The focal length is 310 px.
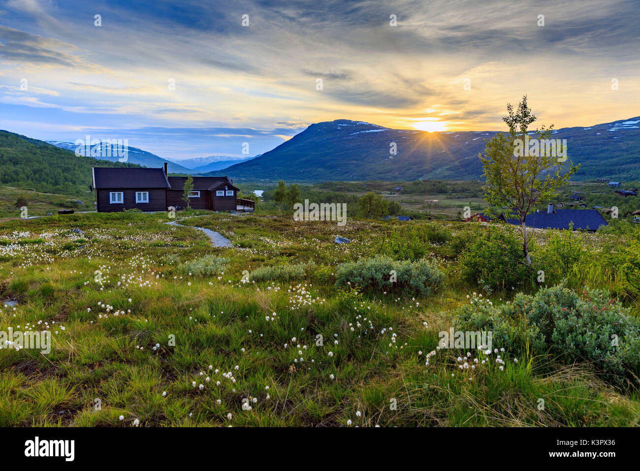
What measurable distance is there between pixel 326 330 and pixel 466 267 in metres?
6.78

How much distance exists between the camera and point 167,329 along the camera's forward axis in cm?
558

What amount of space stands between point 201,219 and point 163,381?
39203 millimetres

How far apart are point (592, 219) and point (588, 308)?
91.0 m

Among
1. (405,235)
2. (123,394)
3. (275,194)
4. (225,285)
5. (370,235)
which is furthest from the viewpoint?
(275,194)

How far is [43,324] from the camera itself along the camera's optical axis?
6188 millimetres

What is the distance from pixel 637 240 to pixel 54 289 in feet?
51.6

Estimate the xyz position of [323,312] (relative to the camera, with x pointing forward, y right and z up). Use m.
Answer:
(6.22, 0.07, -1.57)

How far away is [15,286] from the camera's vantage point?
853 cm

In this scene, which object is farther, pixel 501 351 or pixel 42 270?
pixel 42 270

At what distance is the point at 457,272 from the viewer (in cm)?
1138

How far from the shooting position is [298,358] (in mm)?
4758

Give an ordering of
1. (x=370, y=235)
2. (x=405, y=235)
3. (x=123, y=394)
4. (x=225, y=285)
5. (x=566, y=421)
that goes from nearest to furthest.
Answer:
(x=566, y=421), (x=123, y=394), (x=225, y=285), (x=405, y=235), (x=370, y=235)

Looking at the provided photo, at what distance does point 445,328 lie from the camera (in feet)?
17.2

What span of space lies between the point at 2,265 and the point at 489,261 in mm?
17495

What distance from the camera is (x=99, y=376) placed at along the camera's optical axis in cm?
439

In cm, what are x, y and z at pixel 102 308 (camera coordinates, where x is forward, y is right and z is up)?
(692, -493, -165)

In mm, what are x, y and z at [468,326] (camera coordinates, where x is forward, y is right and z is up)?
(5180, 2515, -1535)

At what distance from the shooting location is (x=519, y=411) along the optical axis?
10.4 ft

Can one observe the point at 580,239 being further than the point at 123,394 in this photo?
Yes

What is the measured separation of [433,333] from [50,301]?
8.92 m

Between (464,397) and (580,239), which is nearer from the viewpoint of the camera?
(464,397)
